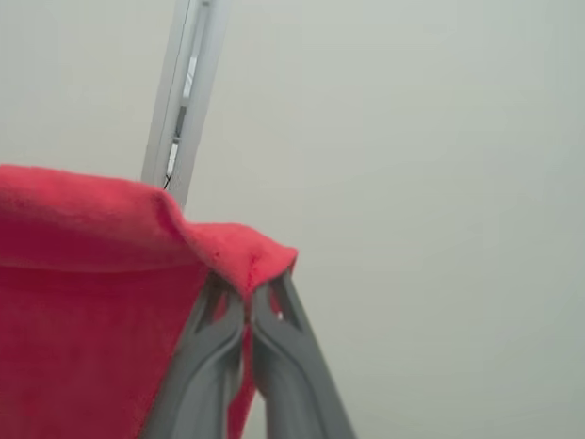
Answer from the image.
By my estimate, the spot at pixel column 178, row 2 is 67 centimeters from the camera.
A straight line from the spot at pixel column 297, row 163 to the spot at pixel column 178, row 2 would be 29 centimeters long.
The spot at pixel column 297, row 163 sits 71 centimeters from the camera.
In camera coordinates, the spot at pixel column 527, row 114 has a depth of 70 centimeters.
Looking through the camera, the spot at pixel column 300, row 194 is about 71 centimeters away.
Measured from the camera, the spot at pixel column 292, row 203 is 72 centimeters away.
The z-distance from the camera to the spot at pixel column 123, row 21 is 67 centimeters.
